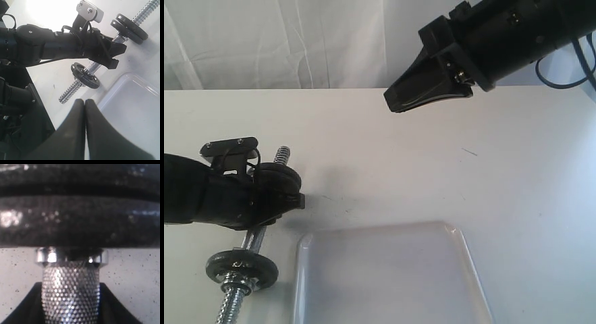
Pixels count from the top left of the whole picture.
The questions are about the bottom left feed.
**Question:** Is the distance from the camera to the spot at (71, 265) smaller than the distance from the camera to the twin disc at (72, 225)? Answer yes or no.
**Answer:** No

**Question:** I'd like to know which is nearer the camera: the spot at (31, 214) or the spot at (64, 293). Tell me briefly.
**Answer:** Looks like the spot at (31, 214).

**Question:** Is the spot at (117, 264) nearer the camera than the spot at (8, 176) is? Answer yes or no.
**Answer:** No

